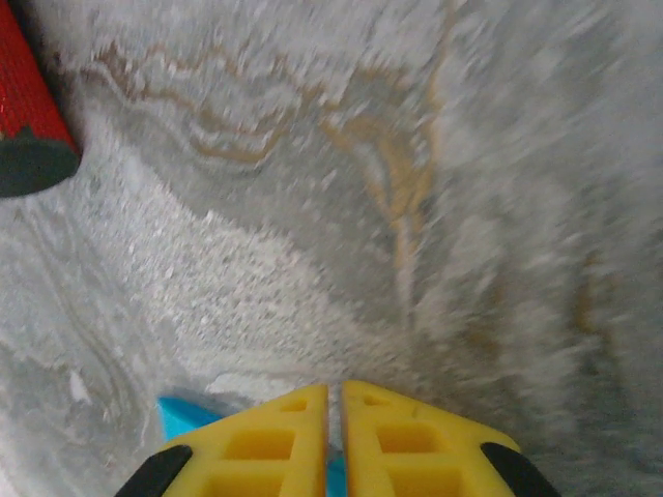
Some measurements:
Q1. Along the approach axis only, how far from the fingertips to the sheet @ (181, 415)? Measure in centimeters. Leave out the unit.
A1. 2.6

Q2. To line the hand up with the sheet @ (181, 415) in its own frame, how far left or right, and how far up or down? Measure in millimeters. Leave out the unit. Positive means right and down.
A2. [-50, 33]

